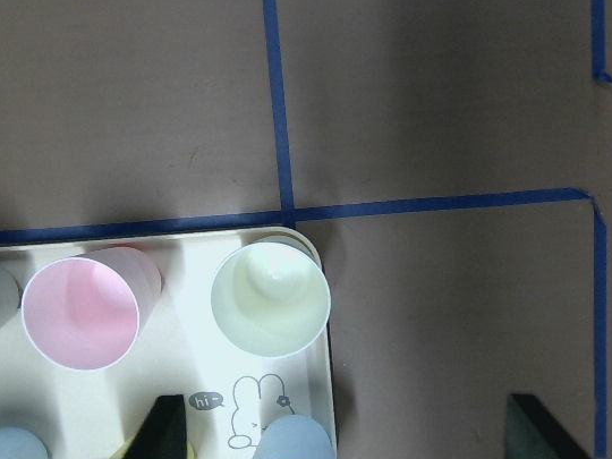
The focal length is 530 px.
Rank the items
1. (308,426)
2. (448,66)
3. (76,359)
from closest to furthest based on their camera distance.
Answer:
(76,359)
(448,66)
(308,426)

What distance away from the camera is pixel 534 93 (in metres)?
0.390

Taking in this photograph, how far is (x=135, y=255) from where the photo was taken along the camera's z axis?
0.391 meters

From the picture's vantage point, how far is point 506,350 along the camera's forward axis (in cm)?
42.3

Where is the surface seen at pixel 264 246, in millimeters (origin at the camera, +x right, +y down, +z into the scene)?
(-32, 13, 413)

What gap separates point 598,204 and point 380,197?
0.168m

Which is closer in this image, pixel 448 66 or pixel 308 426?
pixel 448 66

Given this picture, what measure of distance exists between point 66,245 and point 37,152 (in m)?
0.075

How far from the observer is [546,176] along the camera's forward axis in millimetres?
399

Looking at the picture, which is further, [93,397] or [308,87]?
[93,397]

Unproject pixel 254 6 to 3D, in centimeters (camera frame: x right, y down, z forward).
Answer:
(-3.8, -16.5, 38.5)

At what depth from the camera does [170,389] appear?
1.429 ft

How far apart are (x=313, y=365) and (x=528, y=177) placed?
0.224 m

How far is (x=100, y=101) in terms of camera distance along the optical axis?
0.399 m

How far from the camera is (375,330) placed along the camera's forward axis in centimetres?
42.5

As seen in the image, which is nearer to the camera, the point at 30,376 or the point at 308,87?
the point at 308,87

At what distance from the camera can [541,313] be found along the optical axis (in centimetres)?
41.7

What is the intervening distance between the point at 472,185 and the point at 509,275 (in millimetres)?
78

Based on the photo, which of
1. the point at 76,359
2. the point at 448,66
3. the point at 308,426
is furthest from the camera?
the point at 308,426

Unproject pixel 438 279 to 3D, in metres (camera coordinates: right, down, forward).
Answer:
(0.104, 0.039, 0.416)

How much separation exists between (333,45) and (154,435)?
1.075 feet

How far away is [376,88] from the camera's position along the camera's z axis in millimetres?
392

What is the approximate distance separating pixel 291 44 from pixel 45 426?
1.208ft
